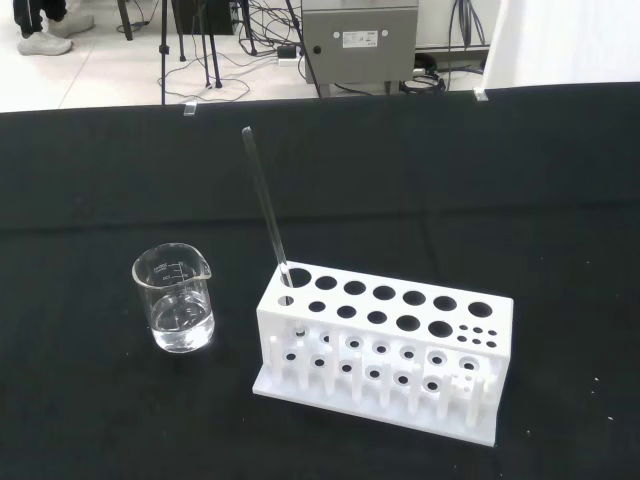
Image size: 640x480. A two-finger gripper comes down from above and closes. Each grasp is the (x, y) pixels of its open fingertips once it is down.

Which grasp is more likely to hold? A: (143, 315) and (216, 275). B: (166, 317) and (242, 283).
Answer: A

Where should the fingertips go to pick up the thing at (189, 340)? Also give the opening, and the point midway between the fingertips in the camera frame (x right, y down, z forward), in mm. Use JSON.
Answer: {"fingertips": [[127, 296], [218, 273]], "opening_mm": 90, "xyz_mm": [-150, 44, 616]}

